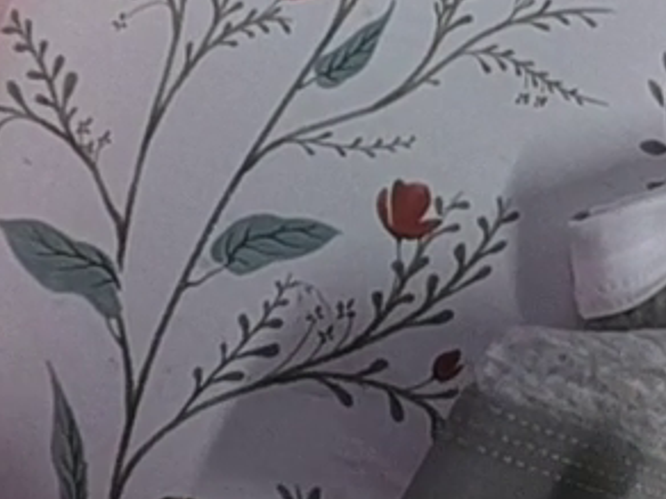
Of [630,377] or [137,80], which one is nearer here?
[630,377]

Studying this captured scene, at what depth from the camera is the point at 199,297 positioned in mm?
143

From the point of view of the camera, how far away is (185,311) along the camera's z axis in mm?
143

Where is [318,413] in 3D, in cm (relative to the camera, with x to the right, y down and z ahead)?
(-0.3, 3.0, 14.2)

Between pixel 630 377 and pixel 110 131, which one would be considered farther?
pixel 110 131

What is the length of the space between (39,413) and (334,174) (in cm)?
7.2

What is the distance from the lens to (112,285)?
5.60 inches

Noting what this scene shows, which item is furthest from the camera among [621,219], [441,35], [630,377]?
[441,35]

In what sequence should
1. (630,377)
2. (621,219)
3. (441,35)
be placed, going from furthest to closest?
(441,35) → (621,219) → (630,377)

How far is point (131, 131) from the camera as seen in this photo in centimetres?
14.6

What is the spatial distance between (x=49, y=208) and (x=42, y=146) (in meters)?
0.01

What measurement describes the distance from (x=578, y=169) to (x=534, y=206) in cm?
1.2

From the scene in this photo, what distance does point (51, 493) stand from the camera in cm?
13.6

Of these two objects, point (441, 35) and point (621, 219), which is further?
point (441, 35)

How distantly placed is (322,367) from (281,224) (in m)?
0.03

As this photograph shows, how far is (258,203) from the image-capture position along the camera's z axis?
0.479 ft

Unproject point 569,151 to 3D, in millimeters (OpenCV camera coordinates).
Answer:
(48, -20, 152)

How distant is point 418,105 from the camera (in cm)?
15.1

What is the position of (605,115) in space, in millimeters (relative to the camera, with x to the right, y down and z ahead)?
(57, -28, 154)

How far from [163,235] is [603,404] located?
0.08 m

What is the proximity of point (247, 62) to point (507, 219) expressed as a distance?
60 millimetres

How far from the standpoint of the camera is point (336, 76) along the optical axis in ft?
0.49

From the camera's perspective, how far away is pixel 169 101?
0.15m
